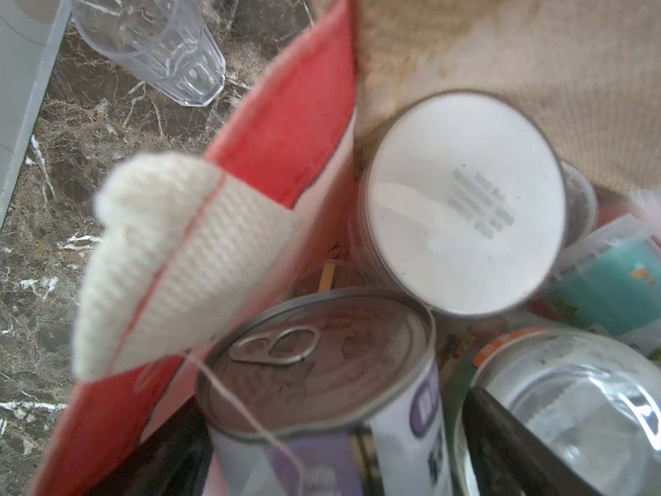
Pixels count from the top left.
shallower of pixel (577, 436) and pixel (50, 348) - Pixel (577, 436)
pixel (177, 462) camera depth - 0.07 meters
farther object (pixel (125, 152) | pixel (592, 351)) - Pixel (125, 152)
